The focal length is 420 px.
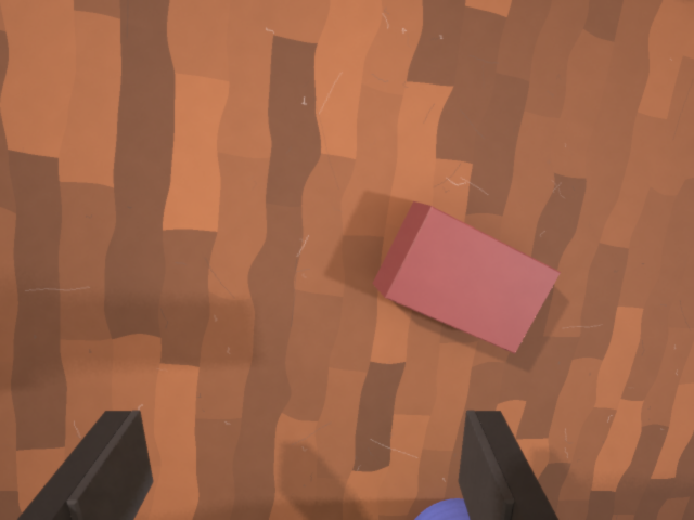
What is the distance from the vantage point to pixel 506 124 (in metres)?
0.155

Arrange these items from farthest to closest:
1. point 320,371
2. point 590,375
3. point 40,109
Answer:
1. point 590,375
2. point 320,371
3. point 40,109

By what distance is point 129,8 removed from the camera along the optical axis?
0.126 m

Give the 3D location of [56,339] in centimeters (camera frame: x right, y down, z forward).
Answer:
(-9.9, 2.7, 14.4)

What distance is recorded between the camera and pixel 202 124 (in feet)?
0.449

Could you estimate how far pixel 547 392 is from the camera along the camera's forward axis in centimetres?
18.6

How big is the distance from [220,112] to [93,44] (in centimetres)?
4.0

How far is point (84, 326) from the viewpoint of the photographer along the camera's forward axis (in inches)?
5.68

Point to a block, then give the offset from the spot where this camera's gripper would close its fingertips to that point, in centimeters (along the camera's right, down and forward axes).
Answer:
[464, 277], offset (5.1, -4.3, 3.4)

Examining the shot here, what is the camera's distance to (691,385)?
200mm

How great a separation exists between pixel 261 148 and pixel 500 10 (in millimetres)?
95

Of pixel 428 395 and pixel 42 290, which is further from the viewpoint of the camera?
pixel 428 395

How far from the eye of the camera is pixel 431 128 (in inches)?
5.92

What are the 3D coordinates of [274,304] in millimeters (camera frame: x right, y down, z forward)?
(-26, 17, 155)

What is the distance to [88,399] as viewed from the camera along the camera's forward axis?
15.0 cm

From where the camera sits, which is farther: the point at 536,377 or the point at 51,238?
the point at 536,377

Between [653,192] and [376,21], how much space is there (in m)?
0.131

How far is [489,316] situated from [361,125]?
8.1cm
